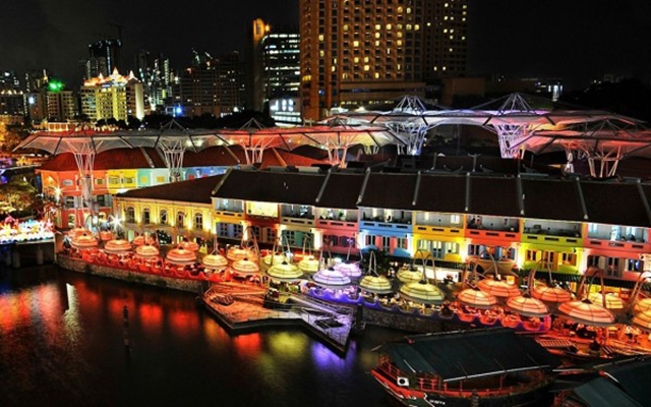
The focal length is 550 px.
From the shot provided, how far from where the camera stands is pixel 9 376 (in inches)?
1172

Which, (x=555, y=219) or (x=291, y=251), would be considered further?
(x=291, y=251)

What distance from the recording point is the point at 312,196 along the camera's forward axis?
41.3m

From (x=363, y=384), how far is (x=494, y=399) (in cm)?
660

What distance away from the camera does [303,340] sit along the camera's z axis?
110 feet

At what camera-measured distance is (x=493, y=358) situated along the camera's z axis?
26562mm

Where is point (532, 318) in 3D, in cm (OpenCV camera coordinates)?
(1206, 673, 3197)

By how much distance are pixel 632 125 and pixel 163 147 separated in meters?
58.3

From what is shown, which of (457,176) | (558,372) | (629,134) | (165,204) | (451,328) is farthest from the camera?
(629,134)

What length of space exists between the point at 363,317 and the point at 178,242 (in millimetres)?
20067

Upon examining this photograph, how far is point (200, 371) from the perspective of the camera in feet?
98.2

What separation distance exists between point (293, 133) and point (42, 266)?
33326 mm

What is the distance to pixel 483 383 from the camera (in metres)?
26.5

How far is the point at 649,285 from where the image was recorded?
32.2 meters

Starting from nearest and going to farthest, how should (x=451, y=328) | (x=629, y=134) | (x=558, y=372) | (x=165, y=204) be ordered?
1. (x=558, y=372)
2. (x=451, y=328)
3. (x=165, y=204)
4. (x=629, y=134)

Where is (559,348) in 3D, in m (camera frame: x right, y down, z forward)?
(12.66, 7.83, 29.62)

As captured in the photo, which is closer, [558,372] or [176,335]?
[558,372]

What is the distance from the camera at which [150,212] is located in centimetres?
4912

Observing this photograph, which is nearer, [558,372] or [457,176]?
[558,372]

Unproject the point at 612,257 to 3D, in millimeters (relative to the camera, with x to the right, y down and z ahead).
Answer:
(17613, 3336, 33625)

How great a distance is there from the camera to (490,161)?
60031 mm

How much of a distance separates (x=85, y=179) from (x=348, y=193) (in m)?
31.0

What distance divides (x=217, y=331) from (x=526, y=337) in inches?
730
